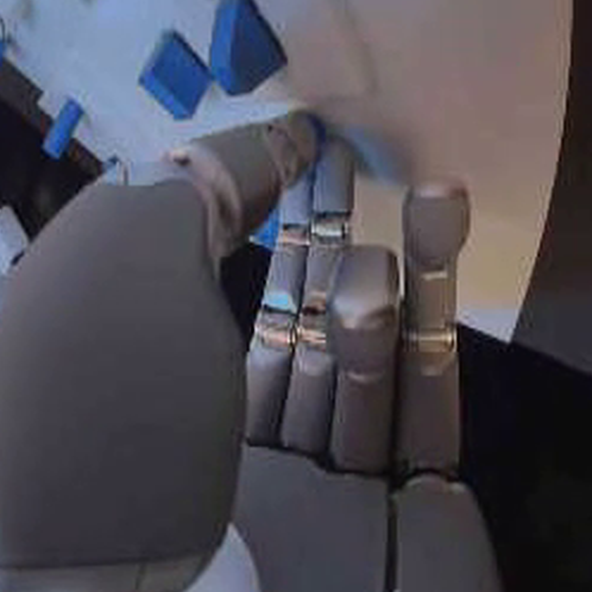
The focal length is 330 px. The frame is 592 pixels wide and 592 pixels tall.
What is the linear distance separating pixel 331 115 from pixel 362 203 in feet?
0.157

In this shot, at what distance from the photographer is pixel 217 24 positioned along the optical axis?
0.220 feet

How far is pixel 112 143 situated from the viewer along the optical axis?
0.227 metres

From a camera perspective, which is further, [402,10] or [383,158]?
[383,158]

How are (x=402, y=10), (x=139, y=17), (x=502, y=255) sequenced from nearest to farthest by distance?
(x=402, y=10) < (x=139, y=17) < (x=502, y=255)

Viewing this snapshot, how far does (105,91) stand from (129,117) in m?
0.022

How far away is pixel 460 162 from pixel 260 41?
67mm

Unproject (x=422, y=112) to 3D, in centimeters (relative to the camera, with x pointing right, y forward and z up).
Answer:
(3.8, 8.4, 4.0)

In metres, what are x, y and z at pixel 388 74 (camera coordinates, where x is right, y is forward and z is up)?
(0.027, 0.078, 0.046)

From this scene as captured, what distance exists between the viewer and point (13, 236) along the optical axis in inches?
8.42

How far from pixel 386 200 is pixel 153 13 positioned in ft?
0.344

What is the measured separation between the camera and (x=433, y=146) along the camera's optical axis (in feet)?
0.305

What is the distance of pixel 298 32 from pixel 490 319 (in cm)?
16.7

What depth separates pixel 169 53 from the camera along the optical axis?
85 millimetres

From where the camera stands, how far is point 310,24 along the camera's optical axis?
6.6 cm

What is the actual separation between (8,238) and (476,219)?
0.339m

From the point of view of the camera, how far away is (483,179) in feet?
0.310

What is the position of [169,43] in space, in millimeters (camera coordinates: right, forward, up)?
(-37, 84, 65)

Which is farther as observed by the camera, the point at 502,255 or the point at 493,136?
the point at 502,255

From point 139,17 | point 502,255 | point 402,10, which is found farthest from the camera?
point 502,255

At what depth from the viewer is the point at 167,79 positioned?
0.087m

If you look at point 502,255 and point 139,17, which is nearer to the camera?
point 139,17

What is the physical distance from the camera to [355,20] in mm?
67
